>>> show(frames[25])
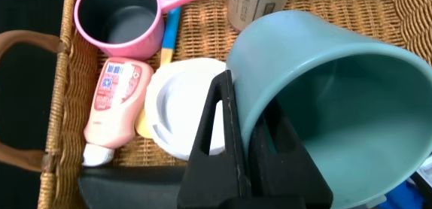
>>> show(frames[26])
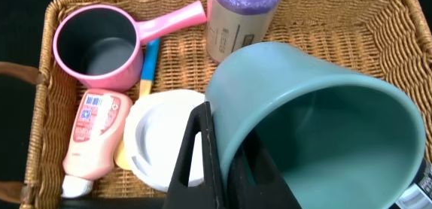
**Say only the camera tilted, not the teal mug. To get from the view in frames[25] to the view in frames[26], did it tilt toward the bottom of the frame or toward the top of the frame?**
toward the top of the frame

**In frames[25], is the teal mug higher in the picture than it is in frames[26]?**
yes

